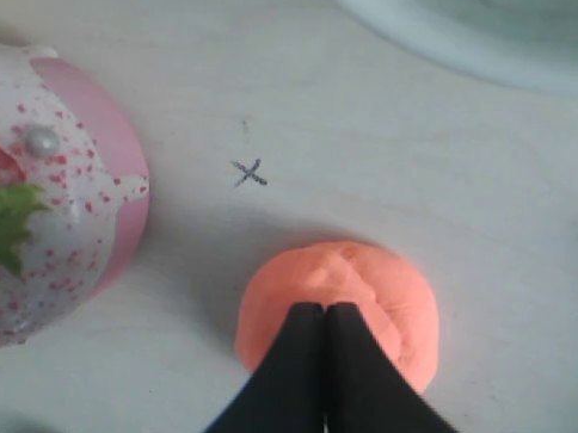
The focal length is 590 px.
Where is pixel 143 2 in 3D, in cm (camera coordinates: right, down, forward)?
(-3.5, -5.1, 14.1)

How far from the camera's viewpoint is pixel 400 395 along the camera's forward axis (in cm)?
8.3

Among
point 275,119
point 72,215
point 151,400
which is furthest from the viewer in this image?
point 151,400

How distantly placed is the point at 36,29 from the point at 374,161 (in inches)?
3.52

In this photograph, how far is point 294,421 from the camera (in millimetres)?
77

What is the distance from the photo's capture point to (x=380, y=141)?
0.137 m

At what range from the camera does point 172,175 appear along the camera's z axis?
5.86 inches

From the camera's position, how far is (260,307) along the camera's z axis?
0.132 metres

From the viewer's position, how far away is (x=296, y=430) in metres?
0.075

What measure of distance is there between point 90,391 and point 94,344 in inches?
0.54

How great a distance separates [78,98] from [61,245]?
0.032m

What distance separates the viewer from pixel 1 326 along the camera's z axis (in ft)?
0.411

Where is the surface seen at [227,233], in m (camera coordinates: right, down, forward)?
(-0.015, 0.004, 0.149)

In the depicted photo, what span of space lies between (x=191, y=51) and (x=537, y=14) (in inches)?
3.06

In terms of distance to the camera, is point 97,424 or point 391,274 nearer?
point 391,274

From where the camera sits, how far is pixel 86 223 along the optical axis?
0.123 metres

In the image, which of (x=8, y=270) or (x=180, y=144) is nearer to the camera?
(x=8, y=270)

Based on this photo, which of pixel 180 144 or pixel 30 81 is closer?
pixel 30 81

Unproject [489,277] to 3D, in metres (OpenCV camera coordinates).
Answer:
(0.048, 0.014, 0.139)

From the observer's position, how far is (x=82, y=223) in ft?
0.401

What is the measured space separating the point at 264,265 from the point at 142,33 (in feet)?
0.207

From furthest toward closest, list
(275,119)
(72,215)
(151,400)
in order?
(151,400) > (275,119) > (72,215)

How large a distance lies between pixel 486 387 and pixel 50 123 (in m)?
0.115
